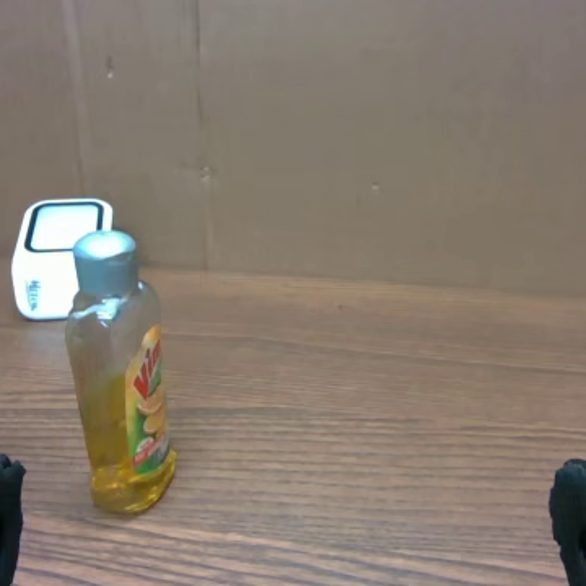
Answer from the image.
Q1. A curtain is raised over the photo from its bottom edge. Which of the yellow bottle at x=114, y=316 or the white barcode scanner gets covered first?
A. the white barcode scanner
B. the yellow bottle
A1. B. the yellow bottle

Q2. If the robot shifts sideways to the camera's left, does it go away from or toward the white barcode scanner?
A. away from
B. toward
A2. B. toward

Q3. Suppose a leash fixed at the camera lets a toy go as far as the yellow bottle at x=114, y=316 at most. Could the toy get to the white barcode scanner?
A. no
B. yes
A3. A. no

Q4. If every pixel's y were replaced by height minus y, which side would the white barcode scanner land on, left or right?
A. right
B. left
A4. B. left

